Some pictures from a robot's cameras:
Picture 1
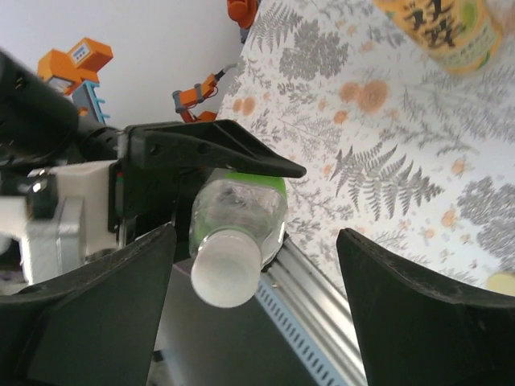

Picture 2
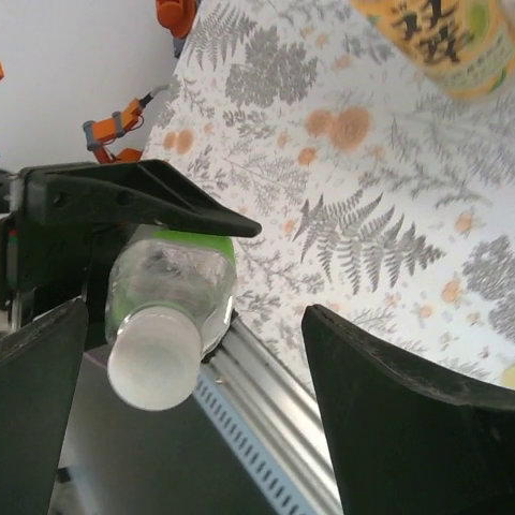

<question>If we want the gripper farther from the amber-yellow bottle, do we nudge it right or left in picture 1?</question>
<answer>left</answer>
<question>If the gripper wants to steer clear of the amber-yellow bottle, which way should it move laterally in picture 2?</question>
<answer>left</answer>
